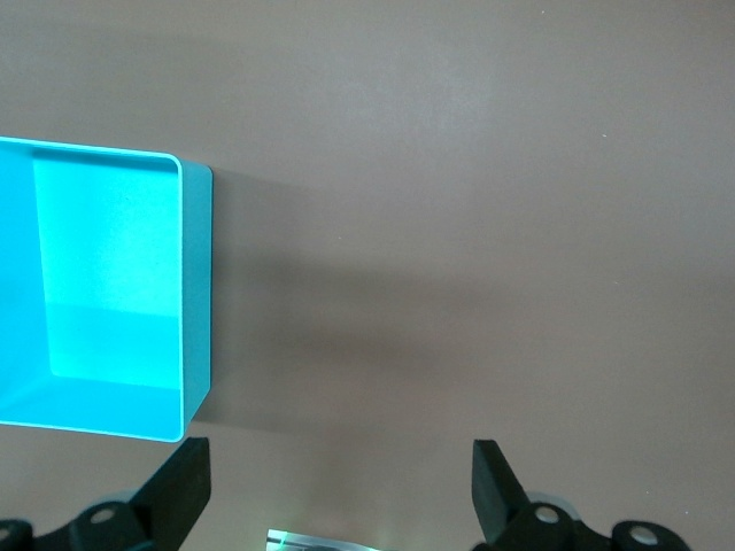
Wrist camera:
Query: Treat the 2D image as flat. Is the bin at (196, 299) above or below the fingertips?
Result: above
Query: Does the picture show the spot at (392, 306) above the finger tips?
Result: yes
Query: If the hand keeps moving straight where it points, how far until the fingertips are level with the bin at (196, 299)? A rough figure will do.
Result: 36 centimeters
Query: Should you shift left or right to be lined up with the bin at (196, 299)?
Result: left
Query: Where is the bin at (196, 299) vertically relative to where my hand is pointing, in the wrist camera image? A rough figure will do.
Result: up 1 centimeter
